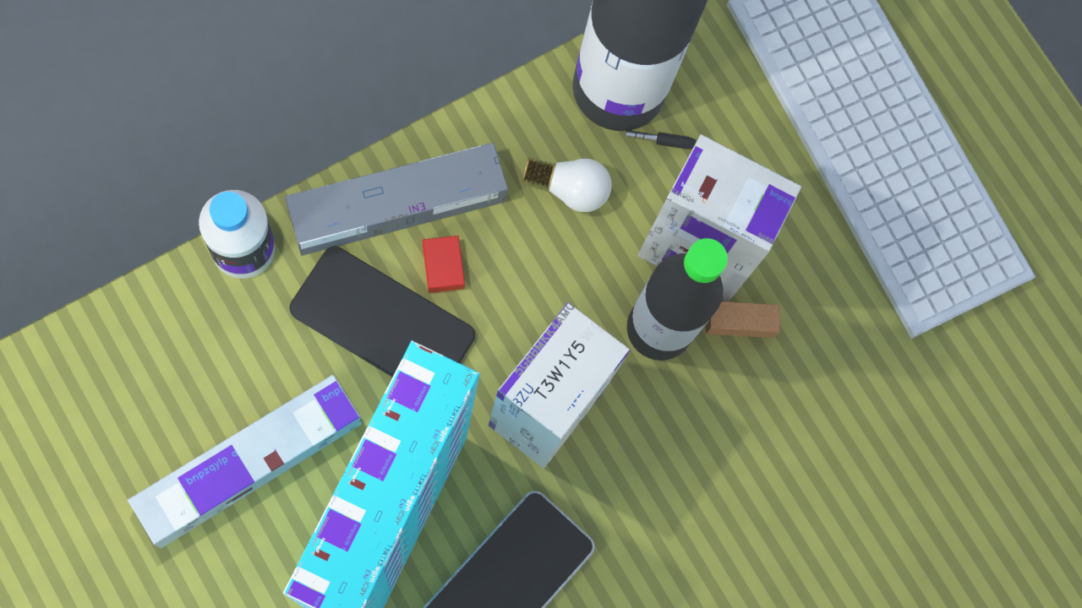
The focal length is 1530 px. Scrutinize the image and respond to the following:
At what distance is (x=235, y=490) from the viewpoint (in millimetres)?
1266

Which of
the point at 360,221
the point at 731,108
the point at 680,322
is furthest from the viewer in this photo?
the point at 731,108

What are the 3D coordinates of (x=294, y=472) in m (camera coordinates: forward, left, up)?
(1.311, 0.211, -0.144)

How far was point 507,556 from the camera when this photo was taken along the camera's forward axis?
4.263ft

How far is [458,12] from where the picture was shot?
2.180 meters

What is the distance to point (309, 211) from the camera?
1.329 metres

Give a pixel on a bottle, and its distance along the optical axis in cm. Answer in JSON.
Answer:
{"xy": [237, 234], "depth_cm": 125.9}

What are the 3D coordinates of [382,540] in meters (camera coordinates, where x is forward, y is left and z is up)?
(1.019, 0.106, -0.157)

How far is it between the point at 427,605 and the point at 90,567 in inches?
11.14

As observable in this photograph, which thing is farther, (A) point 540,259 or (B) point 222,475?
(A) point 540,259

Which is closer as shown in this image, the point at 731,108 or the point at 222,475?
the point at 222,475

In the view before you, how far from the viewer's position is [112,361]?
132.1 centimetres

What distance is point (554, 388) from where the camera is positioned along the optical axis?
117.7cm

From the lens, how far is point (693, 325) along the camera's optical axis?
1.231 m

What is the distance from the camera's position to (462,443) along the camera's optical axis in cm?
130.5

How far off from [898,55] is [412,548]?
25.18 inches

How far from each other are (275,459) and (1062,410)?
2.294 ft

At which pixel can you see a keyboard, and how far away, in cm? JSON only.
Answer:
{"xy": [885, 155], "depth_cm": 141.0}

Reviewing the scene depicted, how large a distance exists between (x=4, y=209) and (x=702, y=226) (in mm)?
1186
